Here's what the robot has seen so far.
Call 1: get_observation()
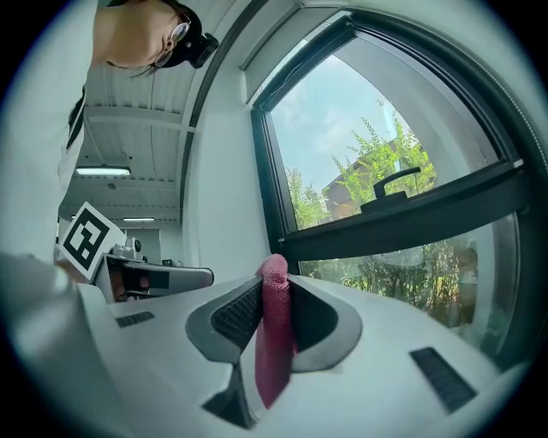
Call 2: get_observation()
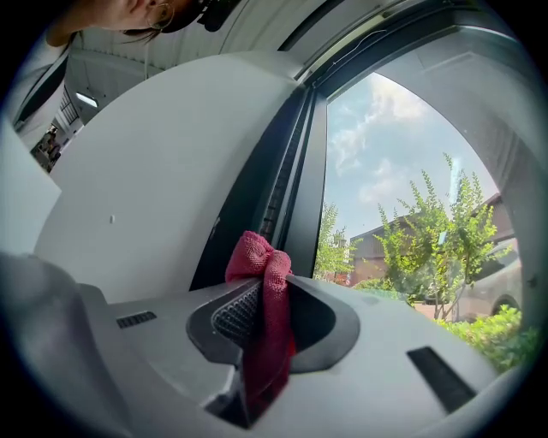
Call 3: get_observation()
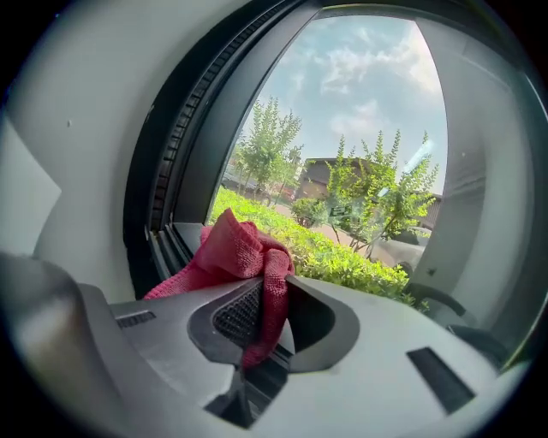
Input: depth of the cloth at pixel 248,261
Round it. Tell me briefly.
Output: 10 cm.
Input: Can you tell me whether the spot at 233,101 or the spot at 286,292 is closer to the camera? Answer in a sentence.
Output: The nearer one is the spot at 286,292.
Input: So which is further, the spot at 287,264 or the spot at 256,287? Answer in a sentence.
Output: The spot at 287,264 is further away.
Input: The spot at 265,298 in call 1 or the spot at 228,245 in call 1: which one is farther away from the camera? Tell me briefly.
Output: Looks like the spot at 228,245 in call 1.
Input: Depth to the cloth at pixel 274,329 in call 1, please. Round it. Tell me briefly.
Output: Estimated at 8 cm.
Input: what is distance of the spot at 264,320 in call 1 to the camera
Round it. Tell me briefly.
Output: 9 cm, roughly.
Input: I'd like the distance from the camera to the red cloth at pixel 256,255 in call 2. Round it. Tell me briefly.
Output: Around 10 cm.
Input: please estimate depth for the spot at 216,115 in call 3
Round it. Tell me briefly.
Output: 14 cm, roughly.
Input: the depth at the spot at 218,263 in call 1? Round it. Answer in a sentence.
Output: It's roughly 33 cm from the lens.
